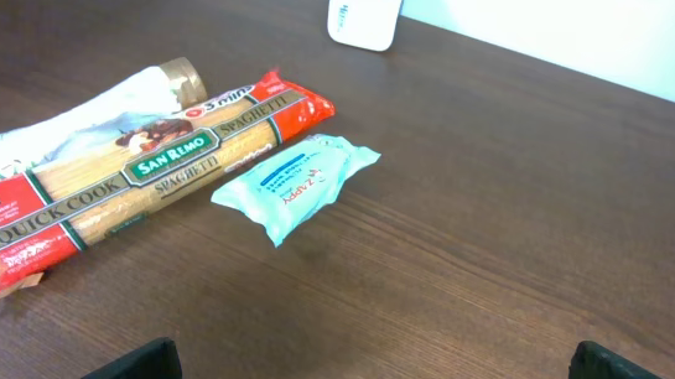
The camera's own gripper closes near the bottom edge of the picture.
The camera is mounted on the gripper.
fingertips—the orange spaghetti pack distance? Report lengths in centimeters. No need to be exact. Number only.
30
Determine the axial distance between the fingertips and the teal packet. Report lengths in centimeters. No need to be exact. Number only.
23
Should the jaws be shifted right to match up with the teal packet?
no
